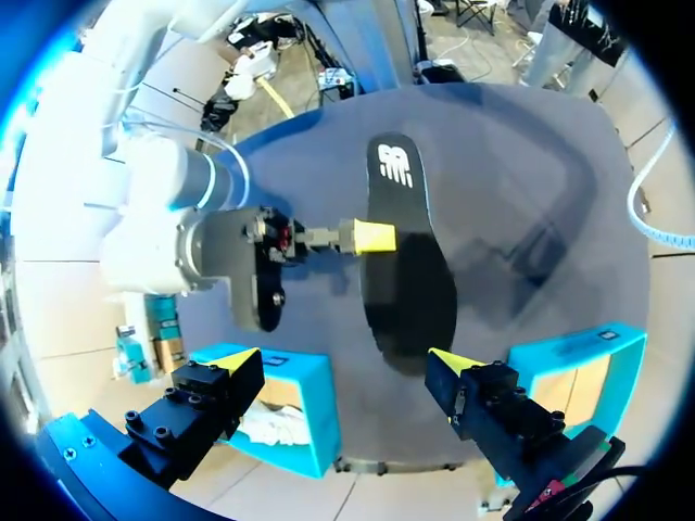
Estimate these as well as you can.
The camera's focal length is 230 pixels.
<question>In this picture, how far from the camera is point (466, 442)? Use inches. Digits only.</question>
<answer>15.0</answer>
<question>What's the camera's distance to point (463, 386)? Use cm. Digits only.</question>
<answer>6.7</answer>
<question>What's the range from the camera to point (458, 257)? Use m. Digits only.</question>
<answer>0.414</answer>
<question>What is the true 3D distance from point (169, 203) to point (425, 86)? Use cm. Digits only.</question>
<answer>60.4</answer>
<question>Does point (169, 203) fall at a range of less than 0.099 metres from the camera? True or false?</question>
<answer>False.</answer>
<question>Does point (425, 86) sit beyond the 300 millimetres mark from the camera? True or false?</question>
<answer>True.</answer>
